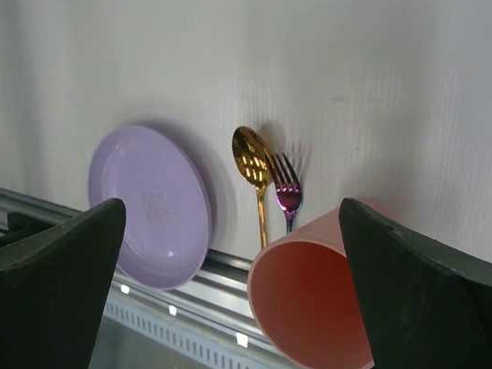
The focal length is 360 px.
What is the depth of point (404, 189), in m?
0.292
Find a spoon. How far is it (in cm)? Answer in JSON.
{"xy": [252, 153], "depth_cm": 33.9}
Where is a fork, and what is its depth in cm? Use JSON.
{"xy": [289, 190], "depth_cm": 34.0}
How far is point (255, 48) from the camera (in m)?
0.341
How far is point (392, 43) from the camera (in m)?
0.278
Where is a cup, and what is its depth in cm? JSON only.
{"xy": [302, 301], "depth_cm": 25.0}
